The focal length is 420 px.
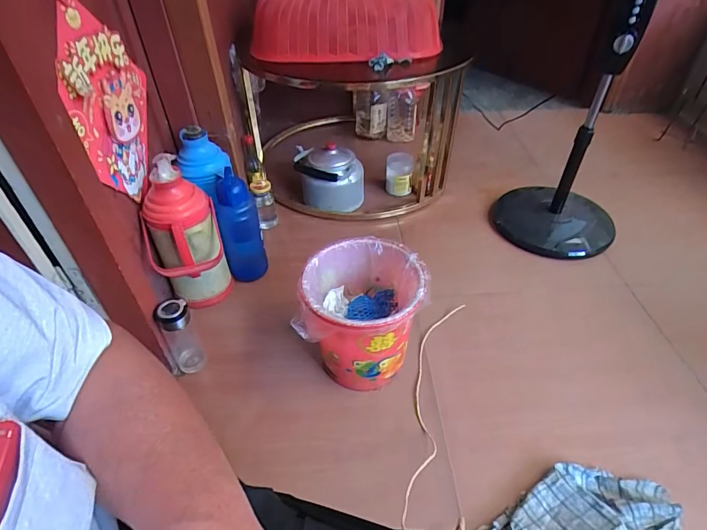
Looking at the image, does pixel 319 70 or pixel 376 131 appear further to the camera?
pixel 376 131

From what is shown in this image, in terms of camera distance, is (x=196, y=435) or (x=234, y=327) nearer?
(x=196, y=435)

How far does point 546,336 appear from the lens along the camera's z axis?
3.418 ft

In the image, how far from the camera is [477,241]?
134.6 centimetres

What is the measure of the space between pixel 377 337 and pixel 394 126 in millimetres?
1228

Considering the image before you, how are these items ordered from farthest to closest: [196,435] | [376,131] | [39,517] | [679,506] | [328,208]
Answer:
[376,131], [328,208], [679,506], [196,435], [39,517]

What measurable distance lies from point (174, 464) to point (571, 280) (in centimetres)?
118.5

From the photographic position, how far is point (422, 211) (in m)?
1.455

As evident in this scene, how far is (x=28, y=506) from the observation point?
0.201 meters

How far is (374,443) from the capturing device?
0.855 metres

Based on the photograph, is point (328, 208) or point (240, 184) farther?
point (328, 208)

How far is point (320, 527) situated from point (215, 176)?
2.915 feet

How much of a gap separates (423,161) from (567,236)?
1.825 feet

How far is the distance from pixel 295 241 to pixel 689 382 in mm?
1050

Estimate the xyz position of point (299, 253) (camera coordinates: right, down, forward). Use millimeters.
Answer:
(-161, -36, 1266)

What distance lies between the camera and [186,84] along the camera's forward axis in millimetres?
1030

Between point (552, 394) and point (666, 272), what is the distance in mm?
552

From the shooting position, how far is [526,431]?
2.890 ft

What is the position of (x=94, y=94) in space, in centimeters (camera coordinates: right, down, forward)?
(-47.3, -31.3, 77.1)

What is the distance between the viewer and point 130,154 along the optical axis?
3.018 ft

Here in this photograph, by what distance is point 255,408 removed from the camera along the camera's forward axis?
0.902 meters

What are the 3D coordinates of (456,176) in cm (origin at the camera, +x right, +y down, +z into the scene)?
(38.7, -33.2, 158.1)

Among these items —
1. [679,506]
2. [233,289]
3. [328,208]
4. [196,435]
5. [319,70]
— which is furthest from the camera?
[328,208]
